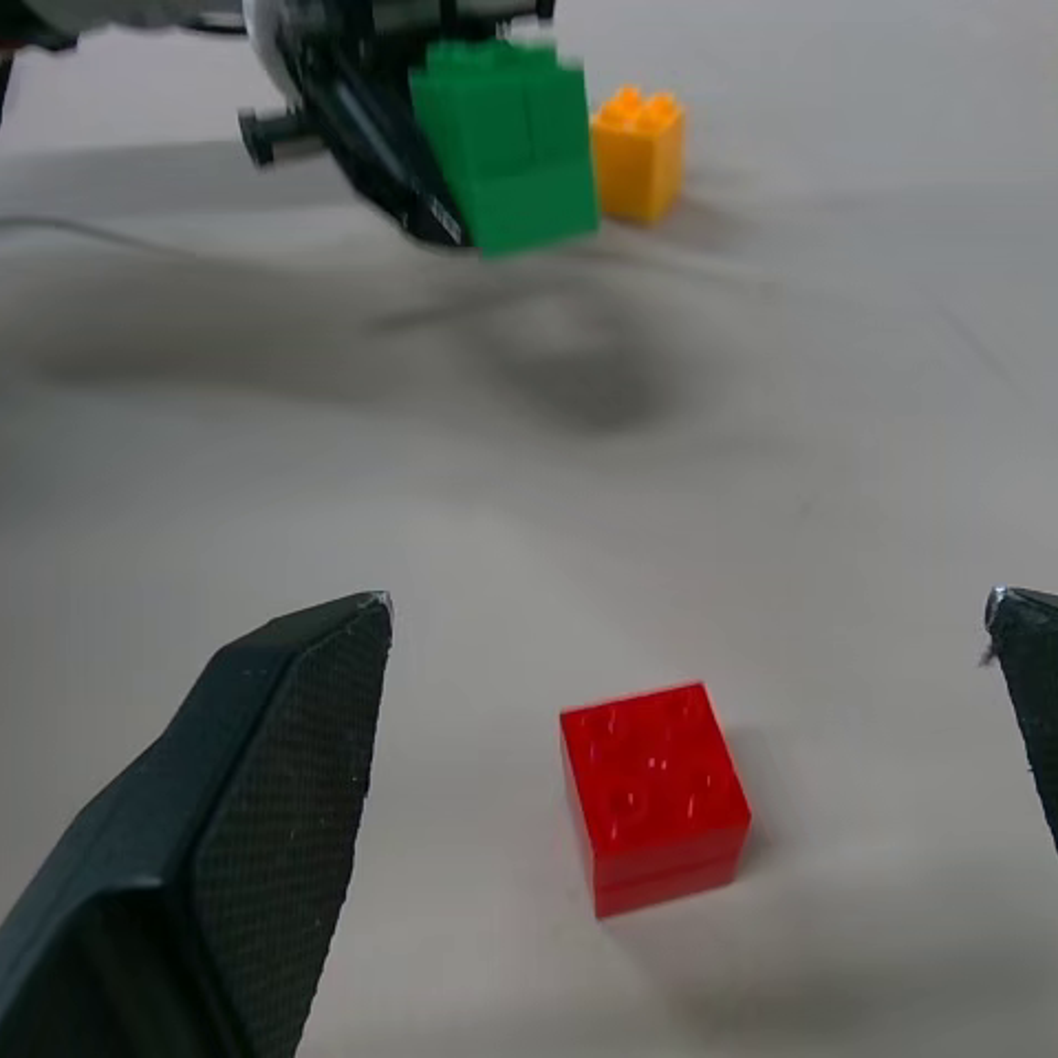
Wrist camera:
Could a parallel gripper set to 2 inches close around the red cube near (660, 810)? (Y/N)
Y
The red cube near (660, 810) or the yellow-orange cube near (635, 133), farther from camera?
yellow-orange cube
